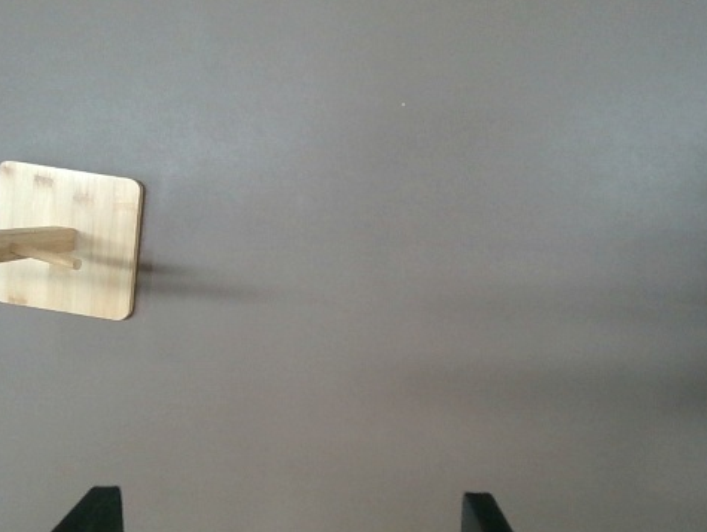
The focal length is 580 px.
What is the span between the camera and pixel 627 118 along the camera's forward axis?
638 mm

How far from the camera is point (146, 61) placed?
627 millimetres

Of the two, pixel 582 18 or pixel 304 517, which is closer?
pixel 582 18

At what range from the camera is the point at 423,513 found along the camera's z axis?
0.674 meters

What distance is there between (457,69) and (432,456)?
0.434 metres

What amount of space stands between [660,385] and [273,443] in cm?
45.2

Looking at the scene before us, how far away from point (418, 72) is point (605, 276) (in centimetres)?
30.3

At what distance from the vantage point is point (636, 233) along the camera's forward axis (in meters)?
0.649

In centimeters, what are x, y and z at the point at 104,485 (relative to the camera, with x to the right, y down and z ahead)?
(-30.2, 26.5, 66.8)

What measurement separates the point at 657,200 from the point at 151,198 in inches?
21.92

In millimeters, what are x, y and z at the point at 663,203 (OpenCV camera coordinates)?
(337, -67, 647)

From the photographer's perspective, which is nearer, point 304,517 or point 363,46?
point 363,46

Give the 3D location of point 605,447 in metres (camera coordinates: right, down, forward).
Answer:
(0.293, 0.212, 0.669)

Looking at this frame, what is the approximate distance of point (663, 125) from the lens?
640 millimetres

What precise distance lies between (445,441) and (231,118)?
1.439 feet

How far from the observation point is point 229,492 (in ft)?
2.197

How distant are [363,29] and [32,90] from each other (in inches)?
14.47

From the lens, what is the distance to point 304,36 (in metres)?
0.627

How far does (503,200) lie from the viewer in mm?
644

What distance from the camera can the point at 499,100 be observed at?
0.635m
